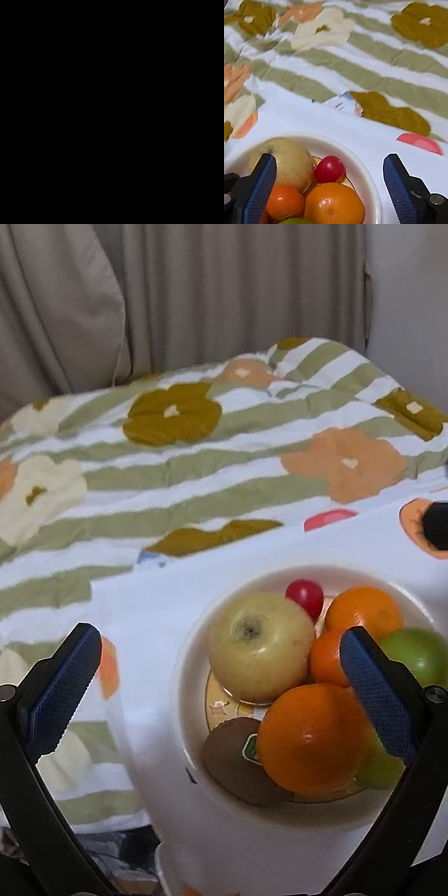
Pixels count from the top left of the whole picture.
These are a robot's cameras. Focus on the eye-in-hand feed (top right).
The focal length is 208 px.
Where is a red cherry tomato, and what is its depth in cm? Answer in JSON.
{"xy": [330, 169], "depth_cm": 21.3}
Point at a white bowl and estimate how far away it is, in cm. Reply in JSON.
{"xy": [369, 195], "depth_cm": 18.7}
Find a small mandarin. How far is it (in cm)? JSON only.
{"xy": [285, 203], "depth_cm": 16.5}
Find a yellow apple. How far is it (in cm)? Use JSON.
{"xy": [290, 161], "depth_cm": 19.5}
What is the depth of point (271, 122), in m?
0.313
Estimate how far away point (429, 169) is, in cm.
22.1
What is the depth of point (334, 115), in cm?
31.0
